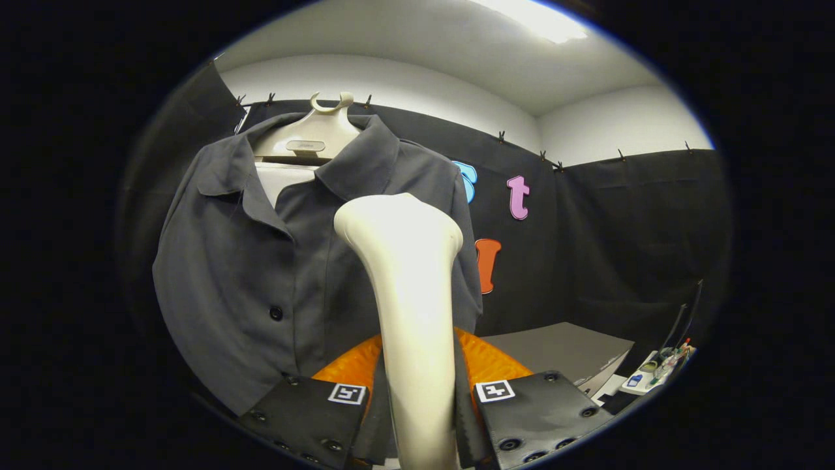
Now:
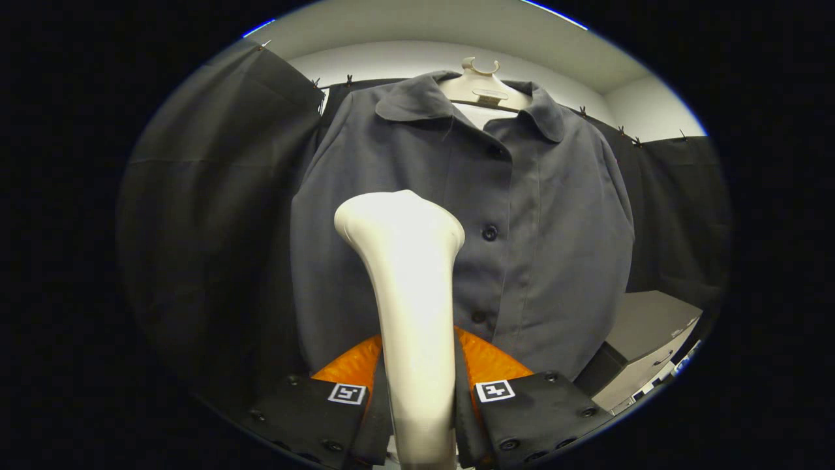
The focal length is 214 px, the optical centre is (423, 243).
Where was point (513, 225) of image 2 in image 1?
[286, 308]
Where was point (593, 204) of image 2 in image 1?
hidden
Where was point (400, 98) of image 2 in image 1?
[221, 162]
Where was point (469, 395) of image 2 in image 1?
on the gripper
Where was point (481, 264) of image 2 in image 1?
[264, 341]
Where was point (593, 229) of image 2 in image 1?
hidden
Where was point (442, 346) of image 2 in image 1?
on the gripper
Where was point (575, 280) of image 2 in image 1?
hidden
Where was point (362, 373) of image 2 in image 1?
on the gripper
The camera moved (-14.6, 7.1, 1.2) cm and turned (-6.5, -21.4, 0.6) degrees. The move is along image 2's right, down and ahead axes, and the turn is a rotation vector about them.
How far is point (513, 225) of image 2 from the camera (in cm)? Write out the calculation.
Same point in image 1: (286, 308)
Lens distortion: too large to triangulate
Depth by eye: about 19.5 cm
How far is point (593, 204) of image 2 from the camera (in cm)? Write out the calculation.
Same point in image 1: hidden, so can't triangulate
Depth by eye: about 19.2 cm
